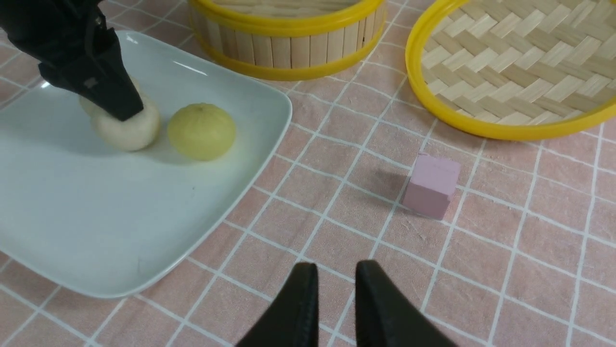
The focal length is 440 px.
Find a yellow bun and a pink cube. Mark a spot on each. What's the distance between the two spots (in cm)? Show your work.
Yellow bun: pixel (202, 124), depth ≈ 35.5 cm
Pink cube: pixel (430, 188), depth ≈ 33.1 cm
Difference in the image plane ≈ 18.7 cm
Depth difference = 35.5 - 33.1 = 2.4 cm
Straight-line distance = √(difference in the image plane² + depth difference²) = √(18.7² + 2.4²) = 18.9 cm
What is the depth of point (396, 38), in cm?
50.5
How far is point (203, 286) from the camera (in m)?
0.320
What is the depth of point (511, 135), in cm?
38.4
